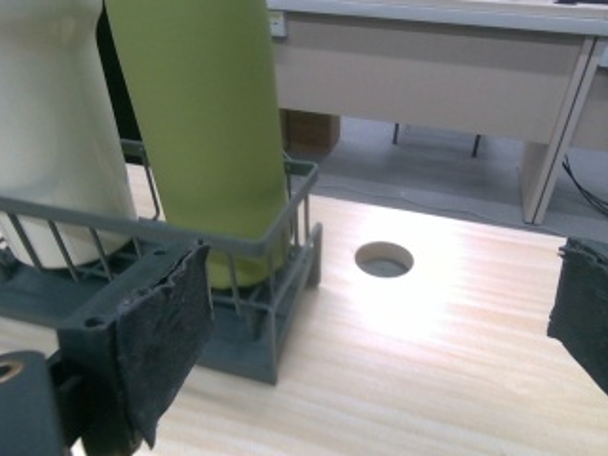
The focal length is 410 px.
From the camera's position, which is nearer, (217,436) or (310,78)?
(217,436)

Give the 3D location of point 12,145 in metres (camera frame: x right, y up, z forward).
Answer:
(-0.149, 0.043, 0.227)

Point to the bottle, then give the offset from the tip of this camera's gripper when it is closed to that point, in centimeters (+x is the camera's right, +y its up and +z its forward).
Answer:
(202, 124), offset (-6.5, 5.3, 7.9)

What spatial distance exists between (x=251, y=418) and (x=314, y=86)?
1.468 metres

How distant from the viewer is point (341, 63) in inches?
57.59

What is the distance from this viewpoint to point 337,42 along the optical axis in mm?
1426

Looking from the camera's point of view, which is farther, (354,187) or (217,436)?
(354,187)

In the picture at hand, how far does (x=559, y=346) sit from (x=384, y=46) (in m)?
1.315

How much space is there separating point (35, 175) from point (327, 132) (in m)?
1.820

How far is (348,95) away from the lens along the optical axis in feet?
4.985

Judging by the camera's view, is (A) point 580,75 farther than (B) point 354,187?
No

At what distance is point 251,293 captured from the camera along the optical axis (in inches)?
9.66

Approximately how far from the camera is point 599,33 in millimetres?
1119

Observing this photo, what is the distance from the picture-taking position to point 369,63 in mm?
1423

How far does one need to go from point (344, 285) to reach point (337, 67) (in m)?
1.316

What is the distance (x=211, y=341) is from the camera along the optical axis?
0.256 m

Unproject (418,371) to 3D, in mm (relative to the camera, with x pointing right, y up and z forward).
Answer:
(71, -89, 250)

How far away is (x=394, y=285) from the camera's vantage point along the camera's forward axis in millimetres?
315
